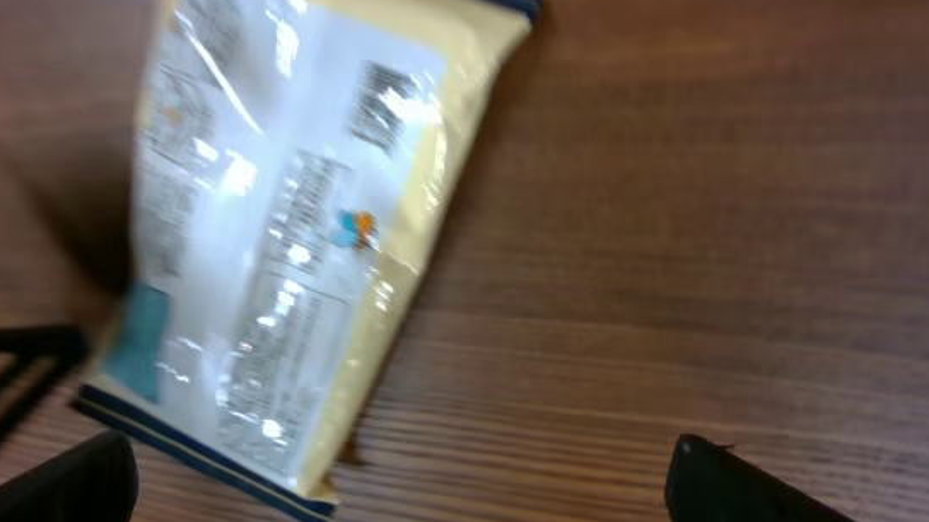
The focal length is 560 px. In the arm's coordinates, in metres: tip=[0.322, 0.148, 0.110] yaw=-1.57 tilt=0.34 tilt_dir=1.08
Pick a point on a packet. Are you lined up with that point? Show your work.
Packet: at (328, 55)
Where the gripper would land: (502, 266)
Offset right in the image ≈ -0.062 m
Offset up in the image ≈ 0.075 m
Image right, in the arm's axes = (cos(yaw), sin(yaw)) = (cos(-1.57), sin(-1.57)) = (0.001, -1.000)
Image up, in the arm's axes = (-sin(yaw), cos(yaw)) = (1.000, 0.001)
Move = offset right * image right + offset up * image up = -0.062 * (0.001, -1.000) + 0.075 * (1.000, 0.001) = (0.075, 0.062) m
New position = tip + move = (0.322, 0.148) + (0.075, 0.062) = (0.397, 0.210) m
Length of the move = sqrt(0.075^2 + 0.062^2) = 0.097 m
Lined up (within 0.02 m)? 0.097 >= 0.02, so no
